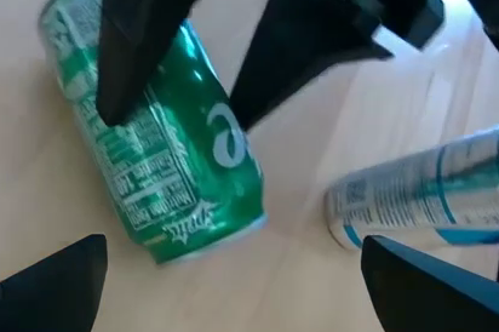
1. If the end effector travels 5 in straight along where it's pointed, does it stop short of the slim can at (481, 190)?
No.
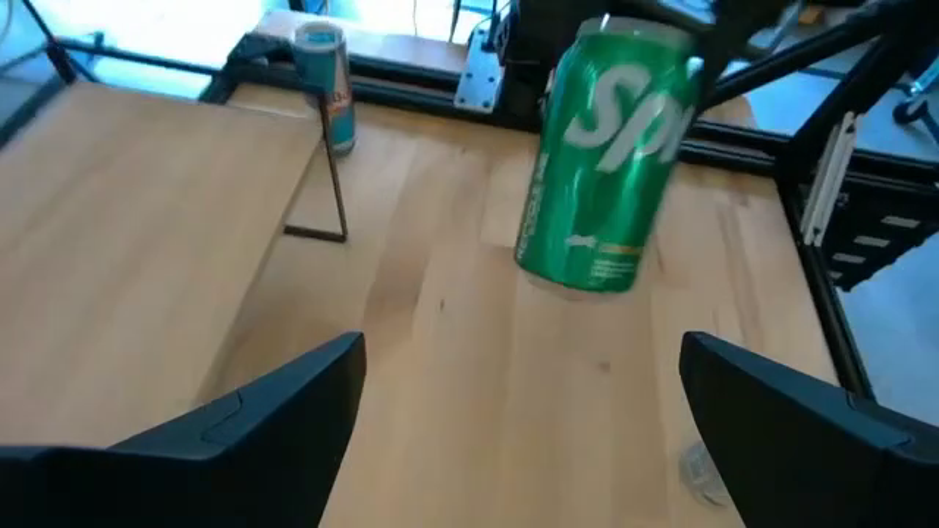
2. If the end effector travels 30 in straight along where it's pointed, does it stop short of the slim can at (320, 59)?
No.
